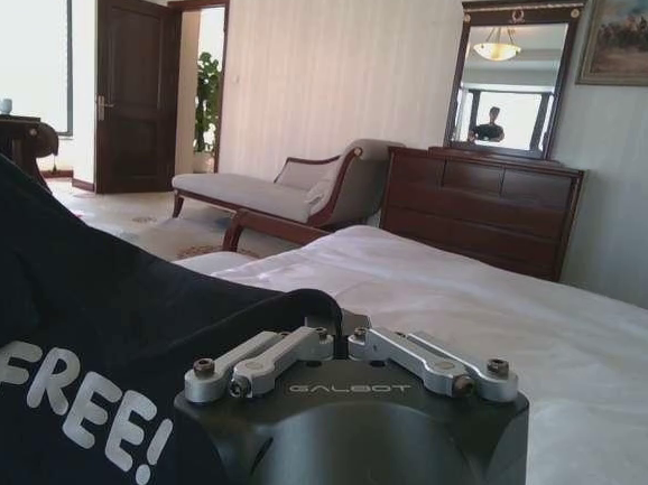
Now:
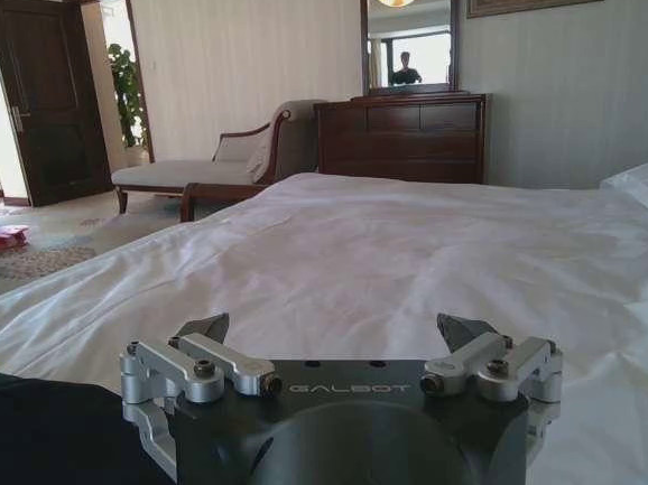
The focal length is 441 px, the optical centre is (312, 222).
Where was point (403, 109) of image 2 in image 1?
[485, 169]
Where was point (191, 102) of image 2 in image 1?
[265, 120]
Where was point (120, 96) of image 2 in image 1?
[200, 102]
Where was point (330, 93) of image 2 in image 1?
[407, 137]
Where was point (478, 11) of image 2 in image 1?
[589, 78]
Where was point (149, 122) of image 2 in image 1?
[221, 133]
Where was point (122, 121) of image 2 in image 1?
[197, 126]
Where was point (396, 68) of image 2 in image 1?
[479, 122]
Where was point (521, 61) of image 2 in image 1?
[631, 140]
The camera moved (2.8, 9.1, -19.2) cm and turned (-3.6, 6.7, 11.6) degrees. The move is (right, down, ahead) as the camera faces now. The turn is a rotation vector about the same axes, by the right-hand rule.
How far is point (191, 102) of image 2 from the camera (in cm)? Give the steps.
Match in image 1: (265, 120)
Lens distortion: small
Without the rotation = (265, 120) rotated by (3.6, -6.7, -11.6) degrees = (188, 105)
Parallax in x = 188 − 191 = -3 px, too small to triangulate
Estimated depth ≈ 421.3 cm
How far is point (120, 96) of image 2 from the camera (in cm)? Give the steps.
Match in image 1: (200, 102)
Lens distortion: small
Without the rotation = (200, 102) rotated by (3.6, -6.7, -11.6) degrees = (114, 98)
Parallax in x = 114 − 120 = -6 px, too small to triangulate
Estimated depth ≈ 507.8 cm
